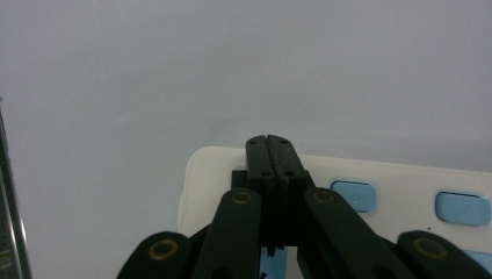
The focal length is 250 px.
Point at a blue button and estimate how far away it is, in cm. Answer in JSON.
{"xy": [463, 209], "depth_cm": 9.8}
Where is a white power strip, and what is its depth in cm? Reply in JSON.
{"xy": [409, 185], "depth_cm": 10.4}
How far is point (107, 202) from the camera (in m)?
0.149
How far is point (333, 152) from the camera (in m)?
0.138
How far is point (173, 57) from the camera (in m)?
0.157
